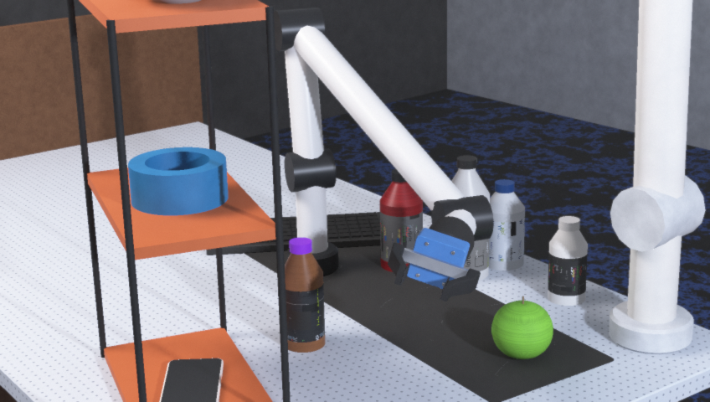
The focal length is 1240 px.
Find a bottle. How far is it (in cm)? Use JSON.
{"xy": [398, 217], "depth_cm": 190.2}
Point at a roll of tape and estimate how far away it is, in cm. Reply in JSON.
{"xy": [179, 184], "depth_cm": 141.5}
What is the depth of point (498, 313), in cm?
163.0
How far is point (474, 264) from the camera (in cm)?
188.3
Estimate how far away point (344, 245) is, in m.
2.04
